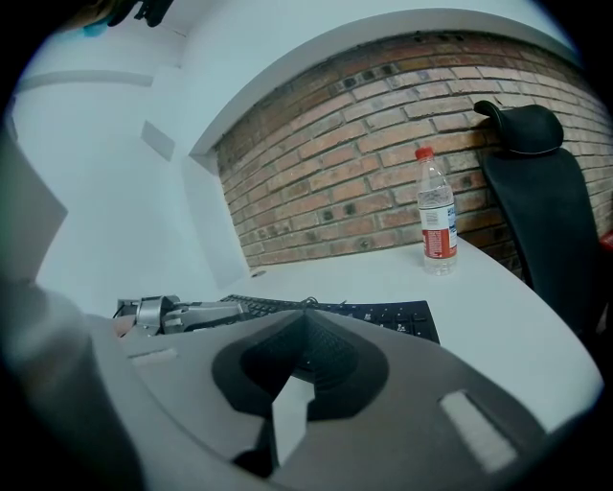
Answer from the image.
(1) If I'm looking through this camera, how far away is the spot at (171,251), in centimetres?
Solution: 51.8 cm, roughly.
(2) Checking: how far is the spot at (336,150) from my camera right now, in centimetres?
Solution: I'd estimate 43.1 cm.
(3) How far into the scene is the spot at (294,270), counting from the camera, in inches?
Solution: It's 20.6 in away.
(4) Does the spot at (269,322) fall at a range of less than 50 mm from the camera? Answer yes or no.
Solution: no
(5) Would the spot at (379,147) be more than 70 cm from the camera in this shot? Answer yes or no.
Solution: no
